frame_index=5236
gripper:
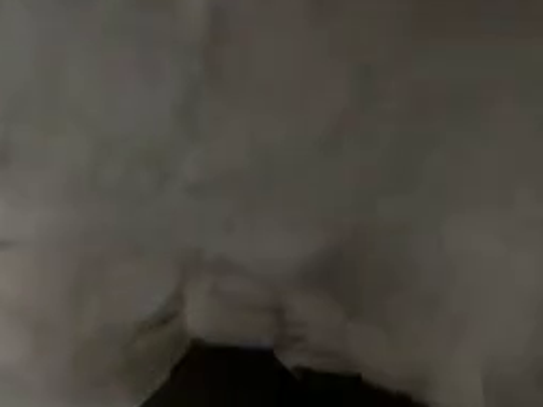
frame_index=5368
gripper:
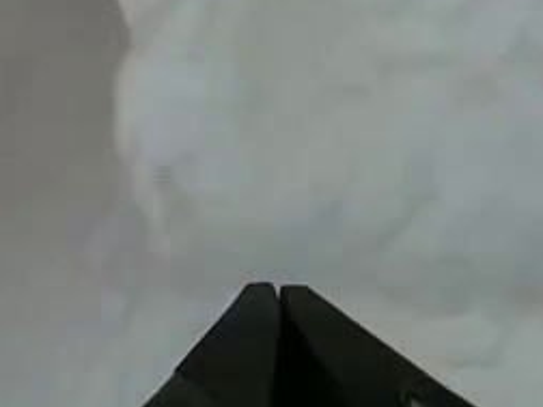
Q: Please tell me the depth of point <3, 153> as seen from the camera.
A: 0.239 m.
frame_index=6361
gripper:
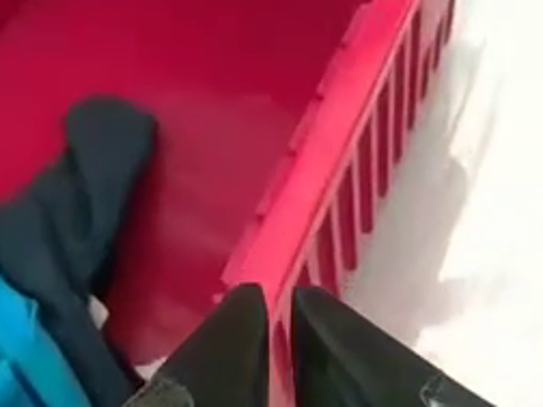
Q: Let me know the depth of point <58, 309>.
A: Point <58, 309> sits about 0.389 m away.
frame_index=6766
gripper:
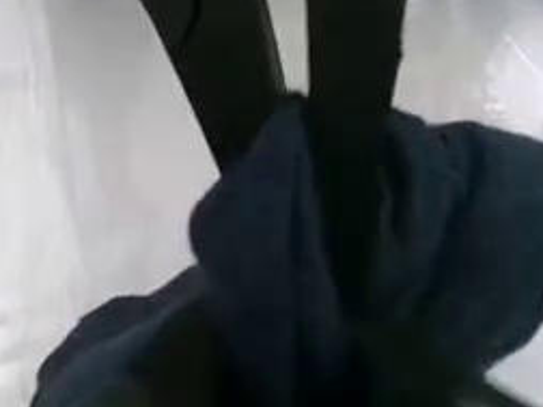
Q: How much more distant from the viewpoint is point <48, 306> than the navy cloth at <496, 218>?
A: My estimate is 0.264 m.
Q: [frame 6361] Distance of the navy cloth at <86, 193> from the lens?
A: The navy cloth at <86, 193> sits about 0.467 m away.
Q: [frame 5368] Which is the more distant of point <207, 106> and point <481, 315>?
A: I think point <207, 106>.
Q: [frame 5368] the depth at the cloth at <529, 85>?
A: Maybe 0.214 m.
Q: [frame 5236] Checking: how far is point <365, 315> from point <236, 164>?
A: Straight line: 0.031 m.
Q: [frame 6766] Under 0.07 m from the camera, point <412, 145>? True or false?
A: False.
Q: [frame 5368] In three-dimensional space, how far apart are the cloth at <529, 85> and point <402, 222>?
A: I'd say 0.056 m.
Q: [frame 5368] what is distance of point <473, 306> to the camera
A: Roughly 0.201 m from the viewpoint.
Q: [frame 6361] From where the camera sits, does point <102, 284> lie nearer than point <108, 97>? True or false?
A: True.
